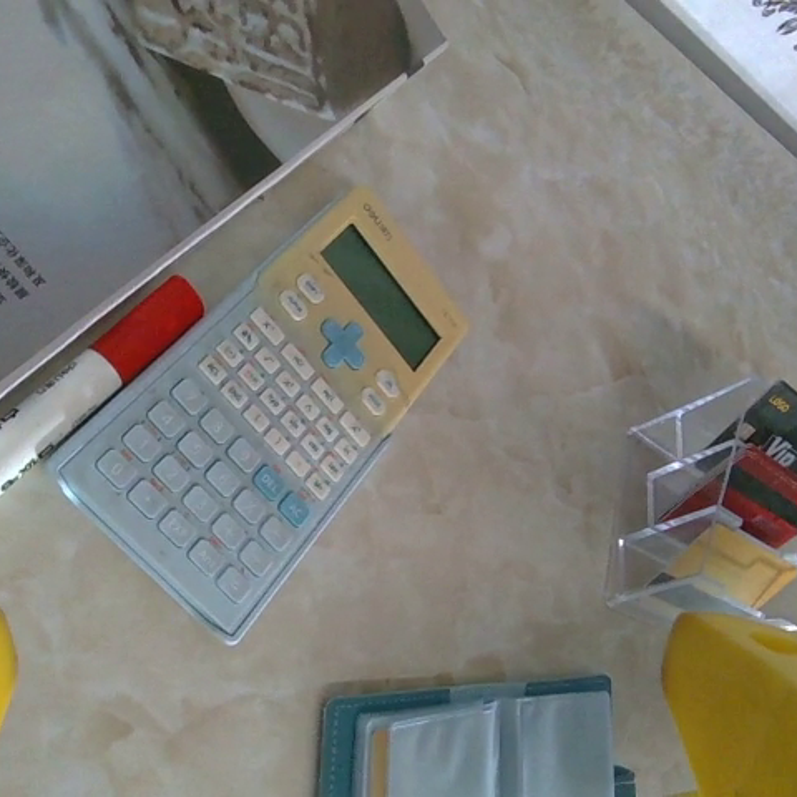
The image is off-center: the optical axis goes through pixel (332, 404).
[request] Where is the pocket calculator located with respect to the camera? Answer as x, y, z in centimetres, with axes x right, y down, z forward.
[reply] (-3.7, 1.9, 20.7)
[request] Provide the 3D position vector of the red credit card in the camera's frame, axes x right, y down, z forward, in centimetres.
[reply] (22.6, 5.1, 32.8)
